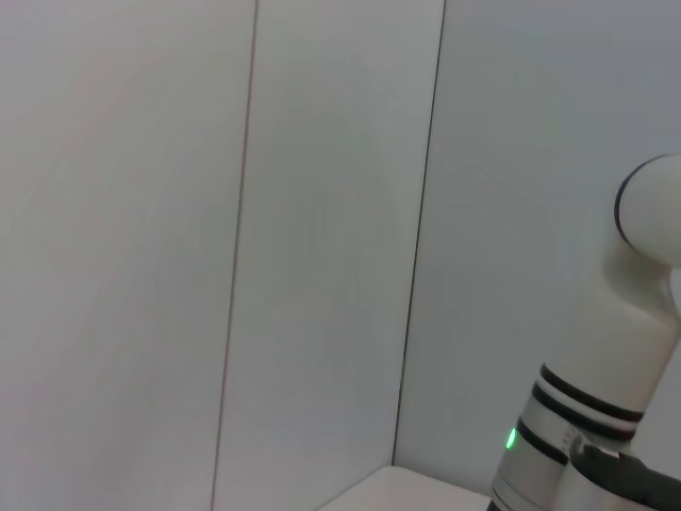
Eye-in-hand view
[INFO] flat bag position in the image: No flat bag visible
